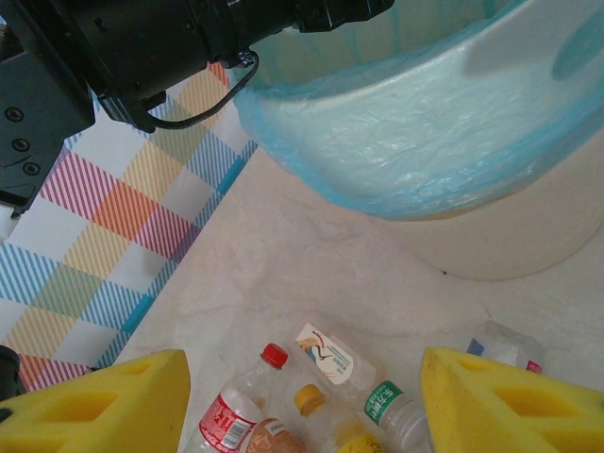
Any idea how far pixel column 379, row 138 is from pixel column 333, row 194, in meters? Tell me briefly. About 0.067 m, straight-line.
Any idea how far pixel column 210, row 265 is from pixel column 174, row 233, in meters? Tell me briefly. About 0.153 m, straight-line.
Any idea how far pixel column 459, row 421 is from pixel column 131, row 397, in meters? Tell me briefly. About 0.063 m, straight-line.
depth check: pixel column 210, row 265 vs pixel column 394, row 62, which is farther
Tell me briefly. pixel column 210, row 265
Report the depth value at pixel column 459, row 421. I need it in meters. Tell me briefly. About 0.073 m from the camera.
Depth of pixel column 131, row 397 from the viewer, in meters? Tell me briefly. Somewhere near 0.066 m.
